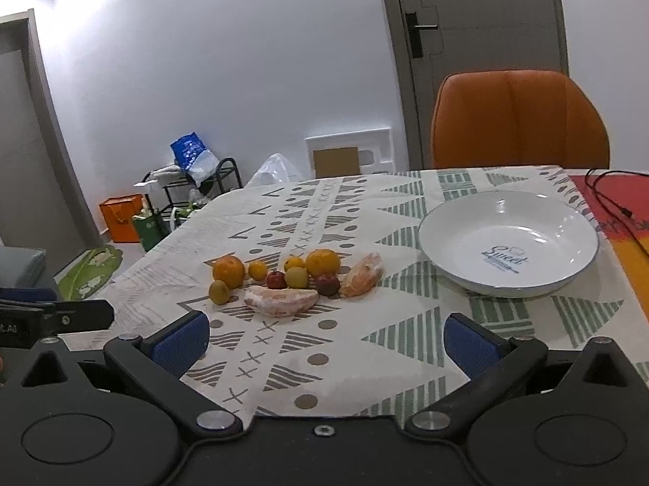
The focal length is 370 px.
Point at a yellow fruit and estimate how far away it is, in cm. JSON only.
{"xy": [320, 262], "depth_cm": 40.7}
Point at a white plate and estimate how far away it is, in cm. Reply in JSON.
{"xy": [498, 242], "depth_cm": 40.4}
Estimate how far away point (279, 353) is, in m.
0.33
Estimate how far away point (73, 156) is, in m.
2.33
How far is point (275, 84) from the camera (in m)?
1.85
